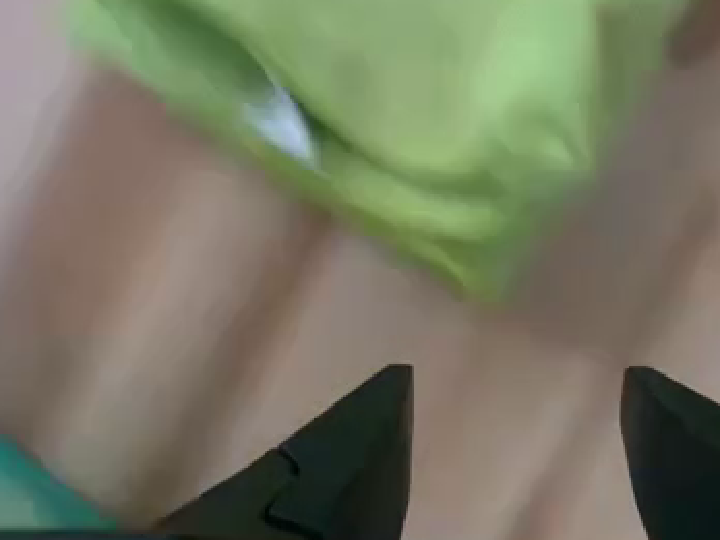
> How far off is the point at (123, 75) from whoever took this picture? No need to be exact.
Somewhere near 21 cm.
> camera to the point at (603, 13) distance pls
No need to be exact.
The depth is 17 cm.
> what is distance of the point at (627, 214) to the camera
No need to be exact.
That's 19 cm.
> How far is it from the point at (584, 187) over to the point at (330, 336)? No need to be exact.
Around 9 cm, point to point.
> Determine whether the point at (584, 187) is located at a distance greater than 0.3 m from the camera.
no
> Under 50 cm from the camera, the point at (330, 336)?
yes
